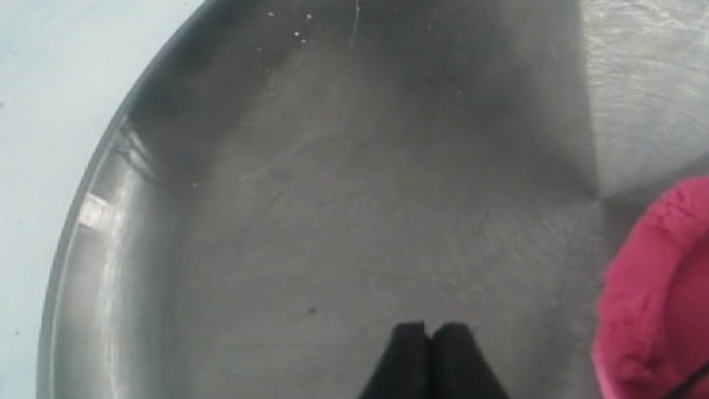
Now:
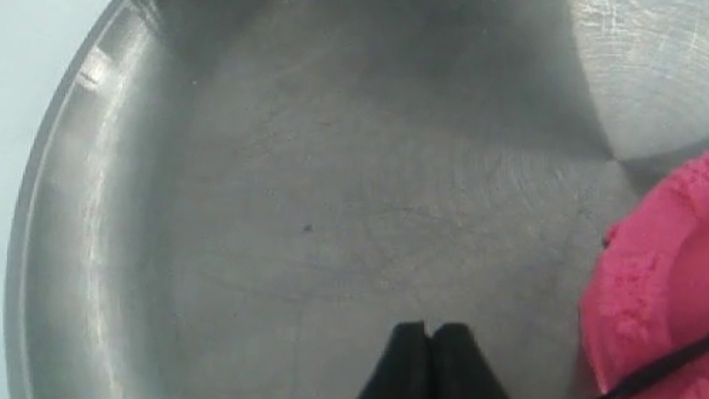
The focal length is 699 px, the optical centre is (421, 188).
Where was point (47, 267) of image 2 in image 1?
[72, 385]
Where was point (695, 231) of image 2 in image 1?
[677, 263]
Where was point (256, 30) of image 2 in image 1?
[246, 126]
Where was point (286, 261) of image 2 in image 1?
[296, 345]
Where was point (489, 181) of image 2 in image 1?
[479, 238]
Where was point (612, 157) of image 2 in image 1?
[595, 197]
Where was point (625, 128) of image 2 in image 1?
[605, 166]
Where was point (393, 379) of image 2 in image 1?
on the gripper
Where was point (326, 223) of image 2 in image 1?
[329, 302]
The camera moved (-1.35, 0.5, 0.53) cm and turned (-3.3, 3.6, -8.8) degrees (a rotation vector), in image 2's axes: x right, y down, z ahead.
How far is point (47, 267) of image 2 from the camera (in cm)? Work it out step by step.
Same point in image 1: (72, 385)
Lens distortion: small
Without the rotation = (72, 385) rotated by (3.3, -3.6, 8.8) degrees = (-4, 288)
Parallax in x = -4 - 47 = -51 px
Pixels from centre = -4 - 421 = -425 px
Depth = (focal length * move right - pixels from centre * move ahead) / parallax = (699 * (-1.35) - (-425) * 0.53) / (-51) = (-943.65 - (-225.25)) / (-51) = -718.4 / (-51) = 14.1 cm
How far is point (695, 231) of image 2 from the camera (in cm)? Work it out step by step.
Same point in image 1: (677, 263)
Lens distortion: small
Without the rotation = (677, 263) rotated by (3.3, -3.6, 8.8) degrees = (616, 255)
Parallax in x = 616 - 695 = -79 px
Pixels from centre = 616 - 421 = 195 px
Depth = (focal length * move right - pixels from centre * move ahead) / parallax = (699 * (-1.35) - 195 * 0.53) / (-79) = (-943.65 - 103.35) / (-79) = -1047 / (-79) = 13.3 cm
